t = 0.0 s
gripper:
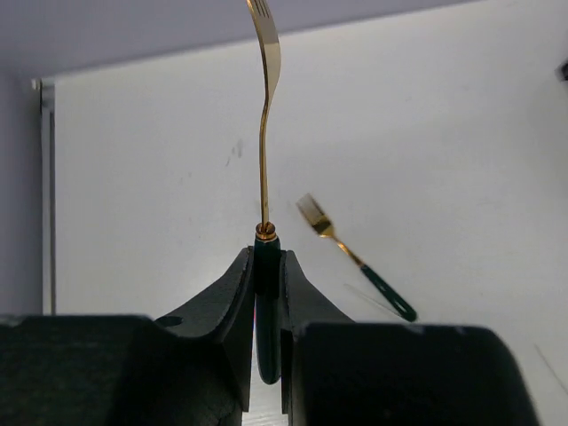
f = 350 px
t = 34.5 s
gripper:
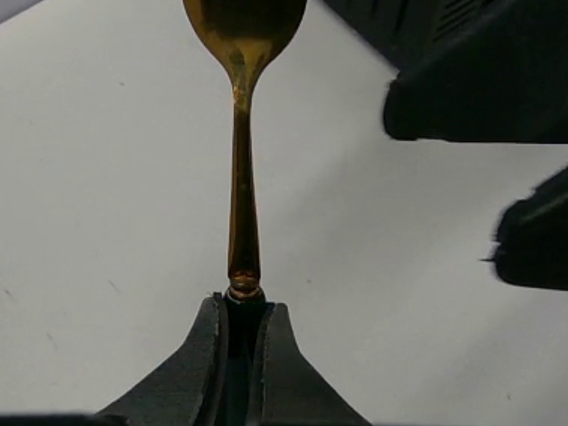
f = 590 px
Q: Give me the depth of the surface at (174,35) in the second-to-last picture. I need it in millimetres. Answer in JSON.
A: {"answer_mm": 480}
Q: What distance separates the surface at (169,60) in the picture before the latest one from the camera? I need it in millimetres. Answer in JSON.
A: {"answer_mm": 503}
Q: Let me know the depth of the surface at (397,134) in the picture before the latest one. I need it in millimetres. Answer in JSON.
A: {"answer_mm": 459}
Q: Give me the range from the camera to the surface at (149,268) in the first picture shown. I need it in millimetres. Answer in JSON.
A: {"answer_mm": 420}
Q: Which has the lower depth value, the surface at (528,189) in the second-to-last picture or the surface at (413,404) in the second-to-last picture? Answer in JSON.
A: {"answer": "surface at (413,404) in the second-to-last picture"}
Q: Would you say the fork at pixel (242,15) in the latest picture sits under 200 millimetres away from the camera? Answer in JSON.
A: {"answer": true}
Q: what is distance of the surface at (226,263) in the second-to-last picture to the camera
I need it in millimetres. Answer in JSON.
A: {"answer_mm": 420}
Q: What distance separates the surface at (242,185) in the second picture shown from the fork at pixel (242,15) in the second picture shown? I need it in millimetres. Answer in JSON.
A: {"answer_mm": 37}
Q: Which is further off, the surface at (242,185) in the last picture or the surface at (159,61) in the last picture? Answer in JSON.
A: {"answer": "surface at (159,61) in the last picture"}
